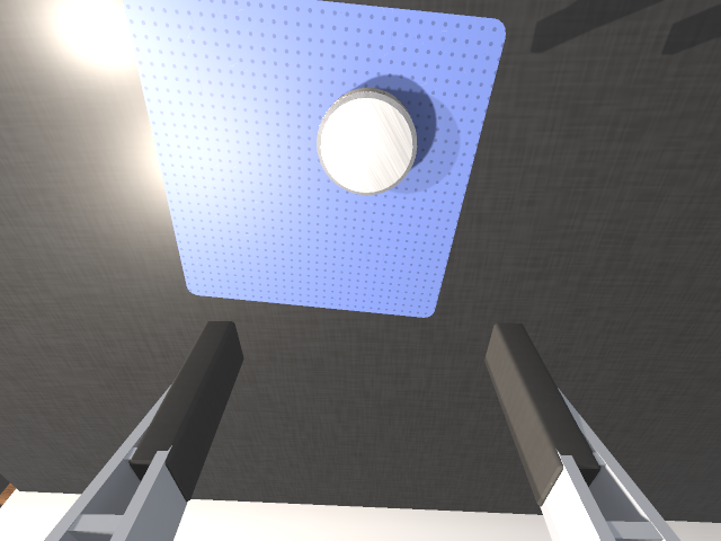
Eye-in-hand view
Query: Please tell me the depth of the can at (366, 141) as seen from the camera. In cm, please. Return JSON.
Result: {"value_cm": 29}
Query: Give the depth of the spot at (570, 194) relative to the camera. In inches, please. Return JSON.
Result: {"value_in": 14}
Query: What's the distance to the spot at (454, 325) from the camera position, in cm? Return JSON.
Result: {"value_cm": 44}
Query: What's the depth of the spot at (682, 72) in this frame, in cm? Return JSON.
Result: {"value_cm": 29}
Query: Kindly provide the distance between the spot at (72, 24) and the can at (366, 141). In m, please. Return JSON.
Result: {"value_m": 0.26}
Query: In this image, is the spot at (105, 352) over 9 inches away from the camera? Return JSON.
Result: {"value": true}
